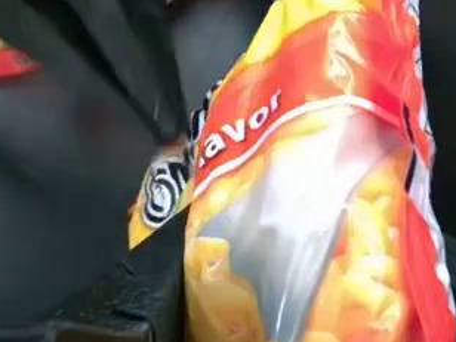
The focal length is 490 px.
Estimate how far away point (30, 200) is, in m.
0.244
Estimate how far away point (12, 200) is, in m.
0.253
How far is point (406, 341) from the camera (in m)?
0.056
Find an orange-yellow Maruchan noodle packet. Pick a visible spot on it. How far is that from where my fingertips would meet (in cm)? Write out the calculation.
Where the fingertips would meet: at (303, 230), depth: about 10.9 cm
Orange-yellow Maruchan noodle packet: at (322, 310), depth: about 6.0 cm
Forward = object depth - fingertip depth = 6.0 - 10.9 = -4.9 cm
Right of the fingertips: about -0.2 cm
Down from the fingertips: about 0.1 cm
Total distance = sqrt(forward^2 + right^2 + down^2) = sqrt((-4.9)^2 + (-0.2)^2 + 0.1^2) = 4.9 cm
